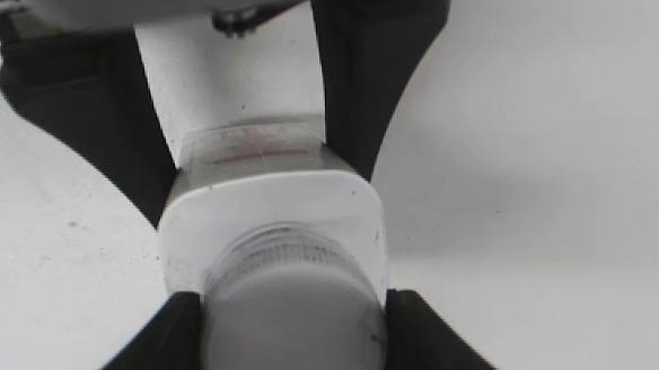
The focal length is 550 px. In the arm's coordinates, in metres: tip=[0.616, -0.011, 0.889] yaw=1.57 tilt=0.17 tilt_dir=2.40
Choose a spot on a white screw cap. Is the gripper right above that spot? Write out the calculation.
White screw cap: pixel (289, 357)
Going straight down, the gripper lands at: (295, 333)
Error right in the picture ~ -0.002 m
Error up in the picture ~ -0.001 m
Picture right, in the arm's axes = (cos(yaw), sin(yaw)) = (cos(1.57), sin(1.57)) = (0.001, 1.000)
Picture up, in the arm's axes = (-sin(yaw), cos(yaw)) = (-1.000, 0.001)
Move = error right * picture right + error up * picture up = -0.002 * (0.001, 1.000) + (-0.001) * (-1.000, 0.001) = (0.001, -0.002) m
New position = tip + move = (0.616, -0.011) + (0.001, -0.002) = (0.617, -0.013) m
Length of the move = sqrt(0.001**2 + (-0.002)**2) = 0.002 m
Lined up (within 0.02 m)? 0.002 < 0.02, so yes
